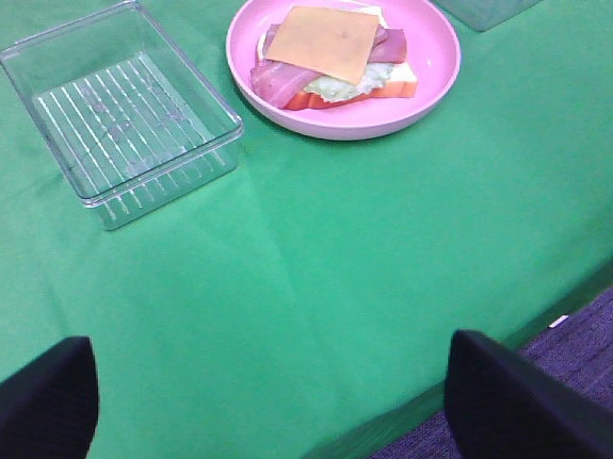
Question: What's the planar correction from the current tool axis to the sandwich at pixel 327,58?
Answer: 5.6 cm right / 5.1 cm up

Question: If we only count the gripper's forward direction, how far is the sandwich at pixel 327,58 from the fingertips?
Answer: roughly 38.3 cm

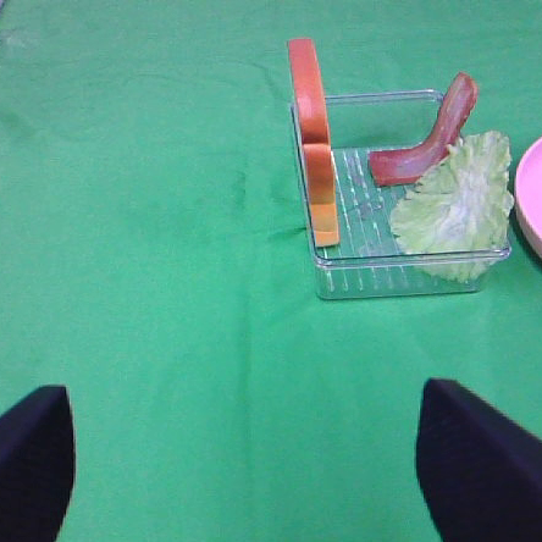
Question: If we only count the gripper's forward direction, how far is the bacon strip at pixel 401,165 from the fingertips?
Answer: roughly 42.2 cm

